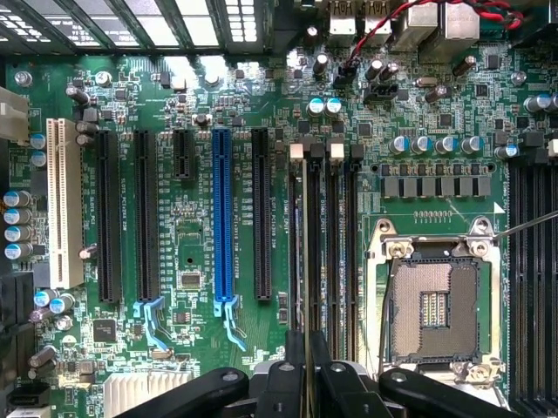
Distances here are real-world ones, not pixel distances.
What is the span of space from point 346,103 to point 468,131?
0.071 metres

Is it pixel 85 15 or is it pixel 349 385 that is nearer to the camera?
pixel 349 385

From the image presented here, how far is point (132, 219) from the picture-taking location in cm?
18.6

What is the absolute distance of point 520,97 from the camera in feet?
0.629

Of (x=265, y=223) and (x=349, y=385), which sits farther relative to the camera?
(x=265, y=223)

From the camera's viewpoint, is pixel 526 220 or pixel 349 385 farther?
pixel 526 220

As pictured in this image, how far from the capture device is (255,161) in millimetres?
183

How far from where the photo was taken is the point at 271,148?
18.8cm

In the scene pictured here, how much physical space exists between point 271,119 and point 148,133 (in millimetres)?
65

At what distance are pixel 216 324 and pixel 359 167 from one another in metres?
0.114

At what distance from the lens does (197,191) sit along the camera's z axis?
187 mm

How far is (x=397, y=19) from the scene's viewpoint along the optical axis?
0.562 ft

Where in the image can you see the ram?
(305,261)

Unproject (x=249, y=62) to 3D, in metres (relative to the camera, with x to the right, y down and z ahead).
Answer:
(-0.016, -0.083, 0.187)

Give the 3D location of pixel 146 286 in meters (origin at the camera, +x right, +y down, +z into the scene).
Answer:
(-0.070, 0.039, 0.182)

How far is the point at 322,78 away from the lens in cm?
18.8

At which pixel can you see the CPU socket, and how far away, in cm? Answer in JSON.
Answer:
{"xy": [433, 305], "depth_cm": 19.1}

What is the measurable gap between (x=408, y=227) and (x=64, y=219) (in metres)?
0.181

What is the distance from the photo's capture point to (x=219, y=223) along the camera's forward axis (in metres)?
0.180
